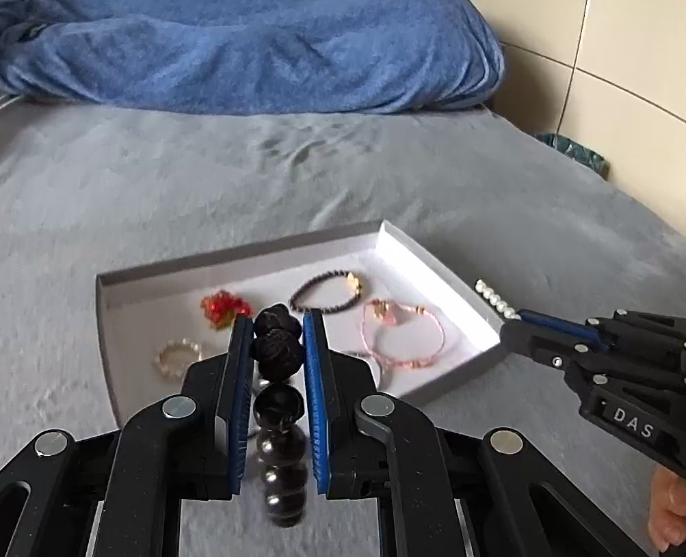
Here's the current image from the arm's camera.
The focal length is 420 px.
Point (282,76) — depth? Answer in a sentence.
The camera is 85.0 cm from point (282,76).
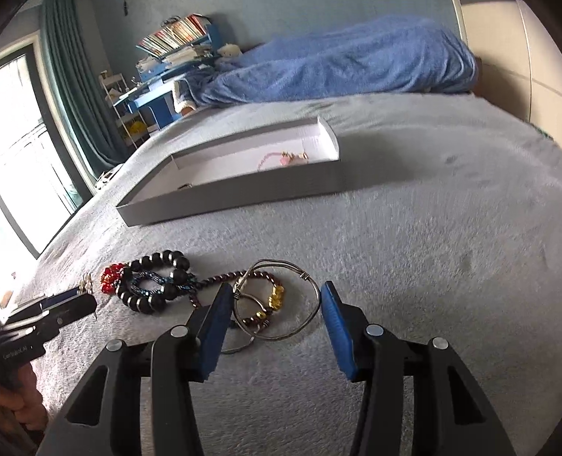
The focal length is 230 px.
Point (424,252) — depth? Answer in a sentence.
The camera is 14.5 cm from point (424,252).
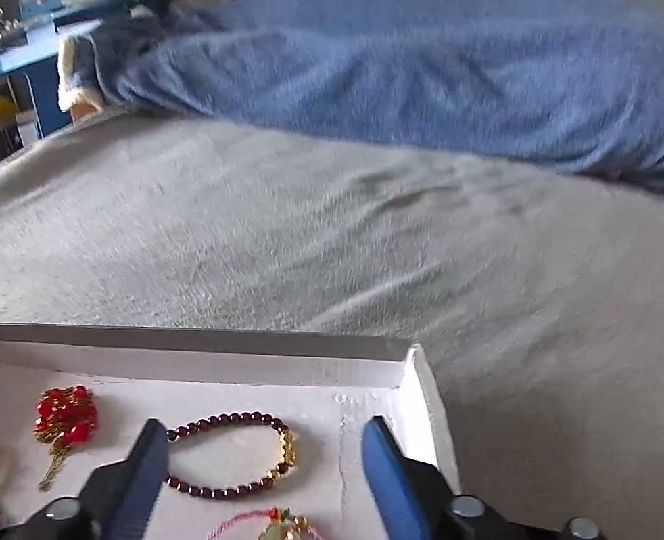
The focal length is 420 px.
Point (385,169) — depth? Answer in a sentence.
The camera is 53.7 cm from point (385,169).
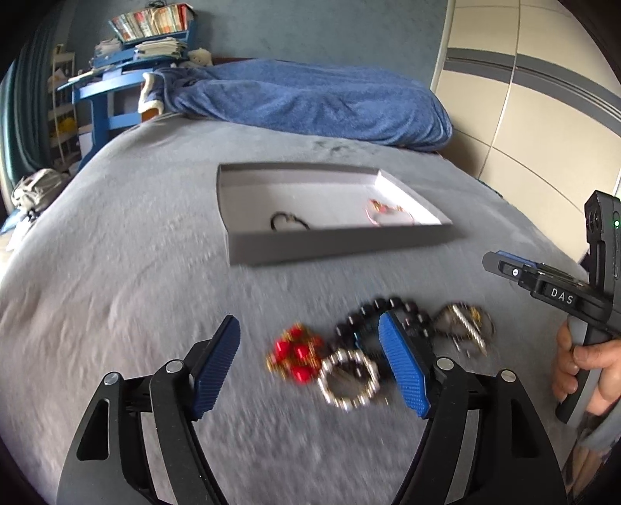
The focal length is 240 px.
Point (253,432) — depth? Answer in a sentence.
The camera is 10.9 cm from point (253,432).
